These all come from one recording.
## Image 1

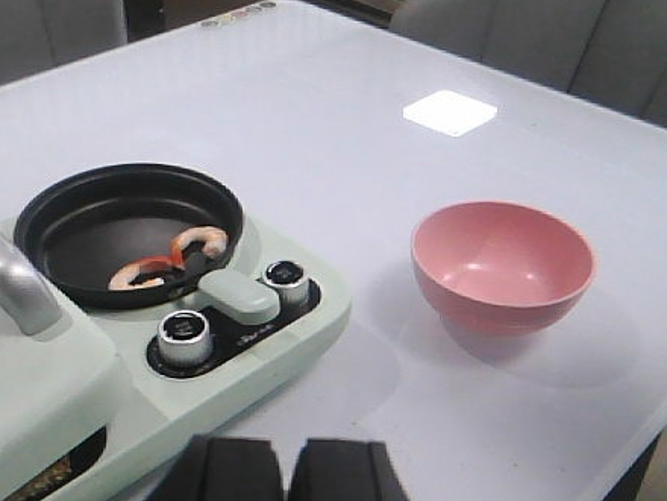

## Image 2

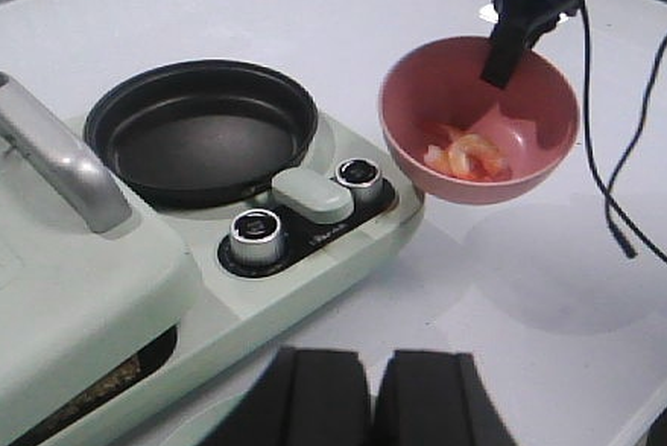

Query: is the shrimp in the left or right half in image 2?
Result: right
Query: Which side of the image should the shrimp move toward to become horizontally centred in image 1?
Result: right
